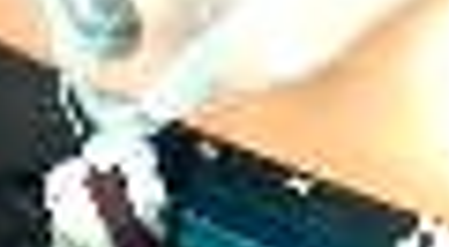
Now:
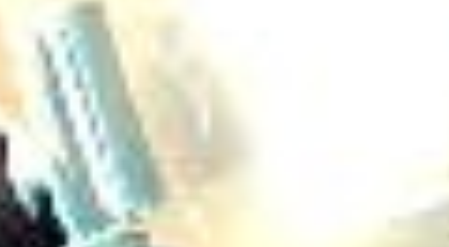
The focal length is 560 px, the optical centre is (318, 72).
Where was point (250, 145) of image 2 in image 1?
[240, 9]
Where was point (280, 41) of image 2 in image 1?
out of view
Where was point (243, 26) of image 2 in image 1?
out of view
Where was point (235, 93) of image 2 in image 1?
out of view
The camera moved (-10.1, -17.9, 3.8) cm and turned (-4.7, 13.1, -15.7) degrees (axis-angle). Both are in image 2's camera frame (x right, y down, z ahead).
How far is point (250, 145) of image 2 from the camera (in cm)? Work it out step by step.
Match in image 1: (240, 9)
Lens distortion: small
With the camera's turn undone = (240, 9) rotated by (4.7, -13.1, 15.7) degrees = (131, -81)
Shift in y = -81 - 145 = -226 px
Pixels from centre = -81 - 72 = -153 px
Depth = (focal length · move down - pixels from centre · move ahead) / shift = (560 · (-17.9) - (-153) · 3.8) / (-226) = (-10024 - (-581.4)) / (-226) = -9442.6 / (-226) = 41.8 cm
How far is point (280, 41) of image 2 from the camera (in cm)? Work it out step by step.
Match in image 1: out of view, so can't triangulate
Depth by eye ≈ 40.5 cm
